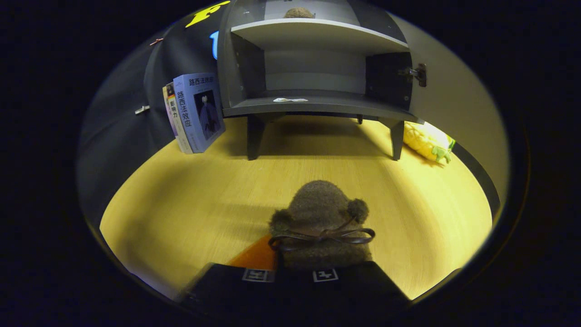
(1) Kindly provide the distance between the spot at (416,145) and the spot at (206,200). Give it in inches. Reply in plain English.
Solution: Around 20.2 inches.
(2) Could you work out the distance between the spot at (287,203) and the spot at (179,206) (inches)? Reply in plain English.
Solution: About 8.1 inches apart.
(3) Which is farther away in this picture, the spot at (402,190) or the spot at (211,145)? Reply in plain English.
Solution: The more distant is the spot at (211,145).
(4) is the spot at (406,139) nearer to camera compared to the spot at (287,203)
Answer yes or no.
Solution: No.
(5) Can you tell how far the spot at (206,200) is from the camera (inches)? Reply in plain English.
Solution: Looks like 8.9 inches.
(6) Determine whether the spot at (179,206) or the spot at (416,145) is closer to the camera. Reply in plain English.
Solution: Should be the spot at (179,206).
